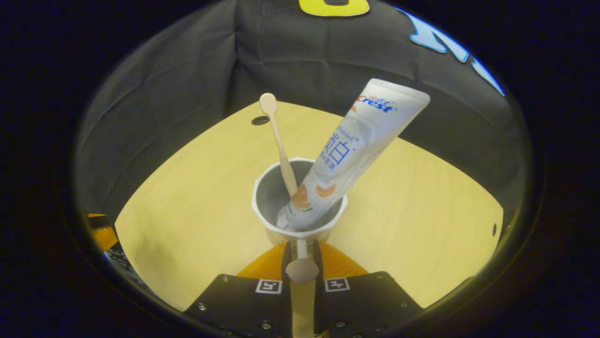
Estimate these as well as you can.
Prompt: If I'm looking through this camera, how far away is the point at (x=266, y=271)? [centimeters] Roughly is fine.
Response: 8 centimetres

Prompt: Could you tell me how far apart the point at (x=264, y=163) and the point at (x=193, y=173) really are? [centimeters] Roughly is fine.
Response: 21 centimetres

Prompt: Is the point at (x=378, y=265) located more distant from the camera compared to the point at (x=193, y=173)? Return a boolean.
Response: False

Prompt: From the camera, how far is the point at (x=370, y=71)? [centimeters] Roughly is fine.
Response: 34 centimetres

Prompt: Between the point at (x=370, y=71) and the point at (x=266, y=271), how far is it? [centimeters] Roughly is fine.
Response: 58 centimetres

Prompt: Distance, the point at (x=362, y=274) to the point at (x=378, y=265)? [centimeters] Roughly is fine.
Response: 18 centimetres

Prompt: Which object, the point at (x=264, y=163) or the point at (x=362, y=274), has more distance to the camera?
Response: The point at (x=264, y=163)

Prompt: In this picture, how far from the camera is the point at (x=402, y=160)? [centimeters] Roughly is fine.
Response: 35 centimetres

